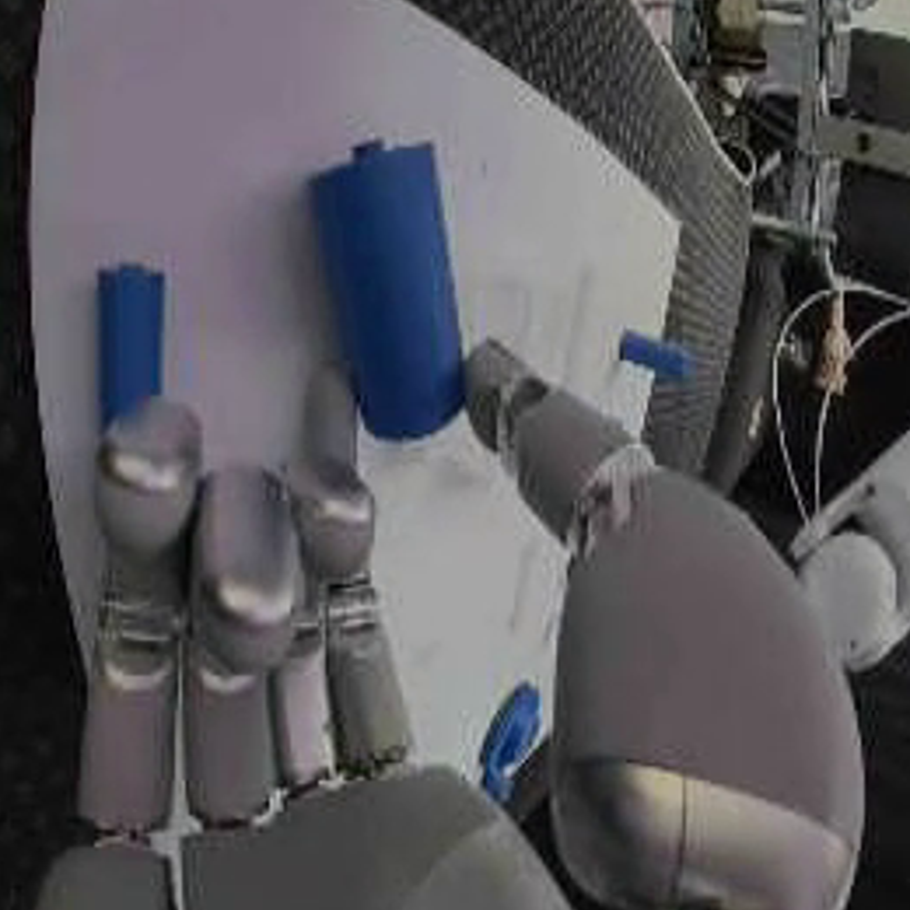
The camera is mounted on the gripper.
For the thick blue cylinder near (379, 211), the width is 32 millimetres.
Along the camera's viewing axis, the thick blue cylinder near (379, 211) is 106 millimetres out.
